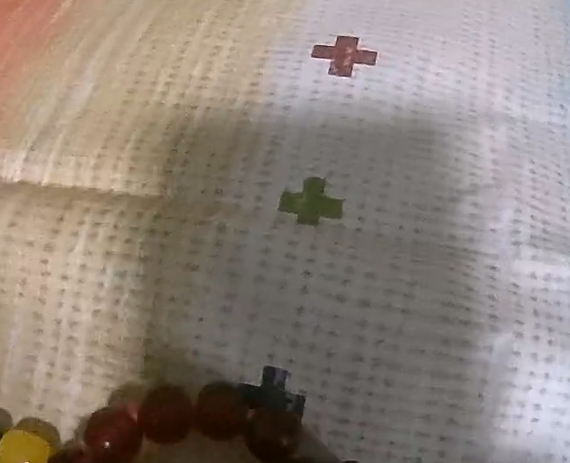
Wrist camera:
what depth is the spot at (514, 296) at The camera is 12.7 centimeters from the spot at (514, 296).
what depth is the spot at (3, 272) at The camera is 13.2 centimeters from the spot at (3, 272).
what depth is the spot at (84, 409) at The camera is 11.8 centimeters from the spot at (84, 409).
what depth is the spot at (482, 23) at The camera is 18.2 centimeters from the spot at (482, 23).
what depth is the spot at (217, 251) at The camera is 13.5 centimeters from the spot at (217, 251).
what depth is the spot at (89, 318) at The camera is 12.8 centimeters from the spot at (89, 318).
